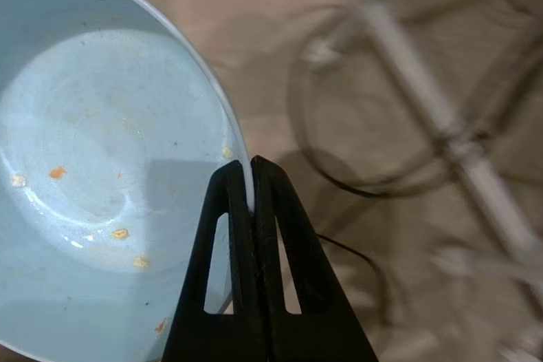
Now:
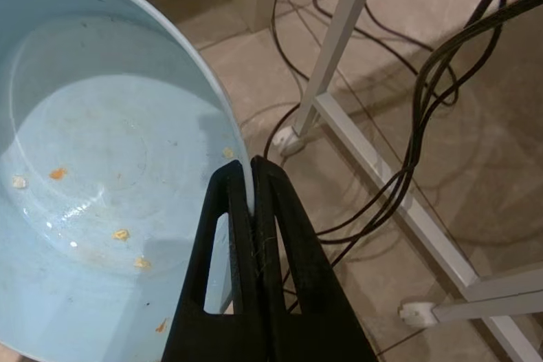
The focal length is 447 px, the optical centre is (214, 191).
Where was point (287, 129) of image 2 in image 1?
[322, 42]
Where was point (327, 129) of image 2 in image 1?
[373, 43]
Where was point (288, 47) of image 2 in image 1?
out of view
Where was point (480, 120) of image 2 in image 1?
out of view
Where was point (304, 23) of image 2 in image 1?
out of view
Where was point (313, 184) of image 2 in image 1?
[349, 109]
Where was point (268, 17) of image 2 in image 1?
out of view
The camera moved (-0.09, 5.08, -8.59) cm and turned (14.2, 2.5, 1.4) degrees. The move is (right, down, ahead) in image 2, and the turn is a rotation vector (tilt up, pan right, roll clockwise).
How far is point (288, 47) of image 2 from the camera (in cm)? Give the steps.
In image 1: out of view, so can't triangulate
Depth ≈ 83.7 cm
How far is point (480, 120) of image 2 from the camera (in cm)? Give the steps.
In image 1: out of view, so can't triangulate
Depth ≈ 78.3 cm
